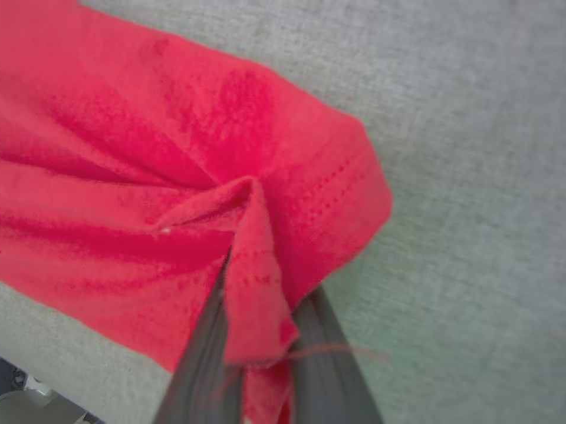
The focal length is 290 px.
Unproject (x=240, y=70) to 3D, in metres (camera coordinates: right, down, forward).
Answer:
(-0.013, -0.044, 0.089)

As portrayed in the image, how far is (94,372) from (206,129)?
128 mm

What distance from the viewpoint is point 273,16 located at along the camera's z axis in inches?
3.89

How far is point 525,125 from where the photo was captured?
9.3cm

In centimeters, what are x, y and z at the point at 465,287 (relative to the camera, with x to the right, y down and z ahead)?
(6.0, 2.5, 9.9)

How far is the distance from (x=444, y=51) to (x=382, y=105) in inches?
1.00

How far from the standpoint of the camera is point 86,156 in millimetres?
101

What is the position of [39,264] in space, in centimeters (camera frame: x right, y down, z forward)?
(-9.8, 2.1, 10.8)

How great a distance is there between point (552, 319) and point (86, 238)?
165mm

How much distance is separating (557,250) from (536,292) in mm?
15

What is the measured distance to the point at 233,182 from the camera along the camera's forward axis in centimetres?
8.7

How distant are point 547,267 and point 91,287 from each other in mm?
159

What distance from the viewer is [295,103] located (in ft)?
0.28

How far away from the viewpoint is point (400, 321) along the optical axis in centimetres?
10.2

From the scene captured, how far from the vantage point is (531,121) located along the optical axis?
3.66 inches

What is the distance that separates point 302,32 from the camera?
9.8cm

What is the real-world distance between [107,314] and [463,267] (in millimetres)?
131

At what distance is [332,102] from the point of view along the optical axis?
9.8 cm
